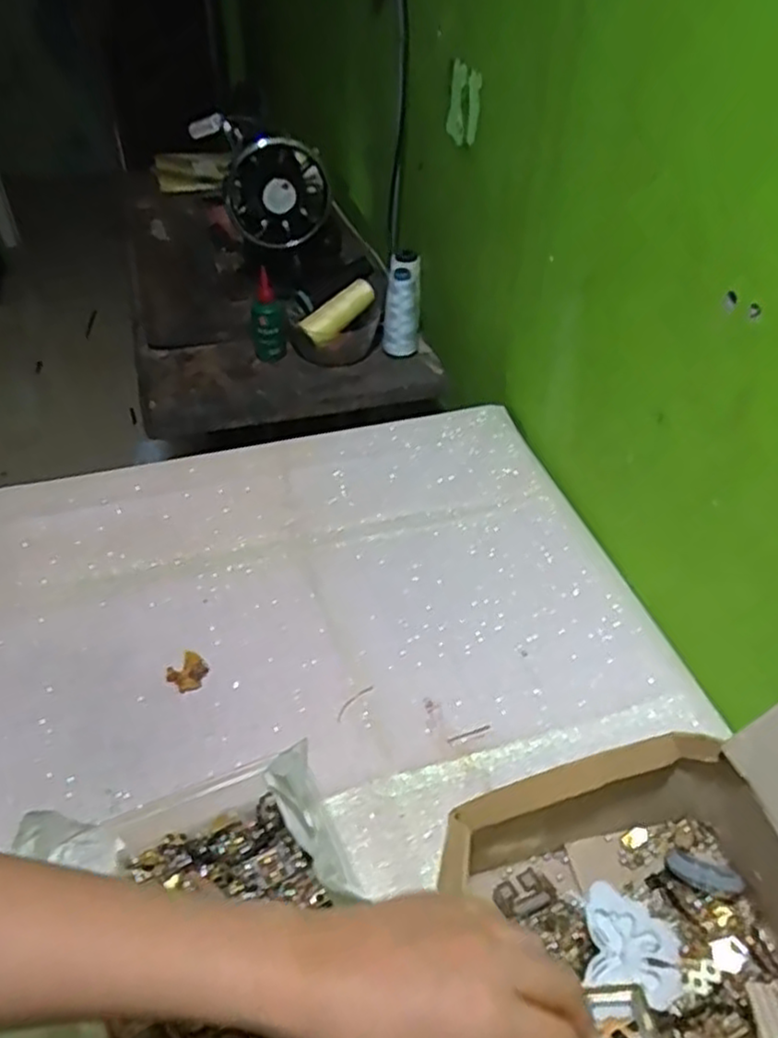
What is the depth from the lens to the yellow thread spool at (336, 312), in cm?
96.2
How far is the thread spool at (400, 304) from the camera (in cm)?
98.3
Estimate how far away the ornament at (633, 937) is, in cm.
44.7
